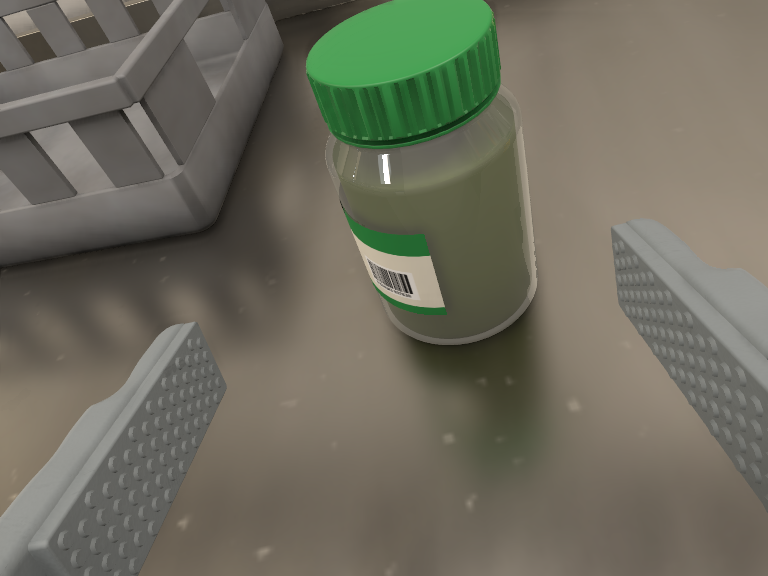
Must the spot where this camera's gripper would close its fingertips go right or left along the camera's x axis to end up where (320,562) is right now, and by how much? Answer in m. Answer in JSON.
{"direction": "left", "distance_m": 0.030}

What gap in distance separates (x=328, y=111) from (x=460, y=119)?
4.9 cm

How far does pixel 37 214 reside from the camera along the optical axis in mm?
404

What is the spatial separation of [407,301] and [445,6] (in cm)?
12.3

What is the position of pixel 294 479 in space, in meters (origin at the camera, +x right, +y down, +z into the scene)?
(-0.040, 0.086, 0.257)

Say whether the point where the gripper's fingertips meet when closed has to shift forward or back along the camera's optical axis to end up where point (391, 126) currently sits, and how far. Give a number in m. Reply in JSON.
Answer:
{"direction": "forward", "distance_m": 0.055}

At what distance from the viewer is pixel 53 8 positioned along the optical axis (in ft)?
1.940

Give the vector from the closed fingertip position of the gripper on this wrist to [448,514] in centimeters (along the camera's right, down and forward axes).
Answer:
(2.1, 8.4, 8.2)

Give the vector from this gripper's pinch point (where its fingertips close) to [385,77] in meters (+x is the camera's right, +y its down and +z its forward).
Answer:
(-0.004, -0.077, 0.045)

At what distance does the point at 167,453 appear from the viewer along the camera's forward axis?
0.122 meters

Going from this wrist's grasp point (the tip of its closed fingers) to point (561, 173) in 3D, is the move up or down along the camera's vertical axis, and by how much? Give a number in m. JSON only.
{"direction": "up", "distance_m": 0.077}

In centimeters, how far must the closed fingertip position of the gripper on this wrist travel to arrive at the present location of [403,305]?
12.2

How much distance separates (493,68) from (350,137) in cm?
5.7

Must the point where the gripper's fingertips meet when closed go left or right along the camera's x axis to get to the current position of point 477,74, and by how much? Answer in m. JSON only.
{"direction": "right", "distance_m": 0.027}

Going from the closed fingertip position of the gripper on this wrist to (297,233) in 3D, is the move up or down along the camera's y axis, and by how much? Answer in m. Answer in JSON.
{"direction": "up", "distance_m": 0.043}

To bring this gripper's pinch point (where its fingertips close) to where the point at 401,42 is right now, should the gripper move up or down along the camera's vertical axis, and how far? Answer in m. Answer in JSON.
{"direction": "up", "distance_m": 0.095}

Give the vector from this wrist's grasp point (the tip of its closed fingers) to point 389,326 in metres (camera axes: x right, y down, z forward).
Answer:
(-0.002, 0.014, 0.158)

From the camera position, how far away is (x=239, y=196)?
0.432m

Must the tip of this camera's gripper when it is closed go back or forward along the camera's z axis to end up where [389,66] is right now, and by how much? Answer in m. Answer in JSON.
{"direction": "forward", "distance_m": 0.050}

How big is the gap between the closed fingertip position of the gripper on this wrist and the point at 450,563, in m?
0.121
